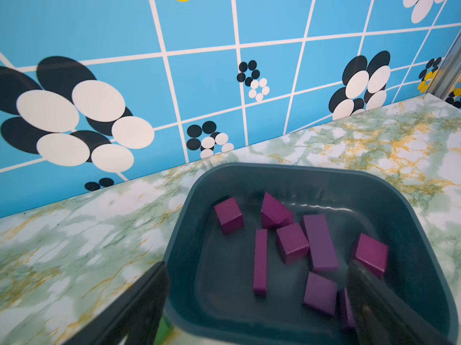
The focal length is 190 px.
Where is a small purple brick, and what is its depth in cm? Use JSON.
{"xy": [229, 213], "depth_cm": 24.5}
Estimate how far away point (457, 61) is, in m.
0.435
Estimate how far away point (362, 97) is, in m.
0.432
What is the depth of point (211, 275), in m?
0.226
